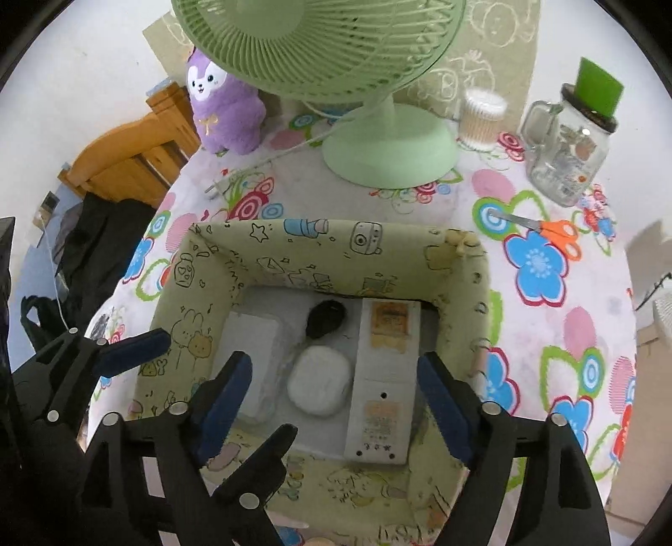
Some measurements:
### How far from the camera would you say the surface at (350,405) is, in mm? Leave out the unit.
178

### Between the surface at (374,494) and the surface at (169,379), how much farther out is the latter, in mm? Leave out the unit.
40

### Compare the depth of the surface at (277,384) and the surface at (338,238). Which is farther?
surface at (277,384)

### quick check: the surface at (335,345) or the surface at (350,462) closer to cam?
surface at (350,462)

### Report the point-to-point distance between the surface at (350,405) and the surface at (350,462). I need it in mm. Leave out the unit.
45

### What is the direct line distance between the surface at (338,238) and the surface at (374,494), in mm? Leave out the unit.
147

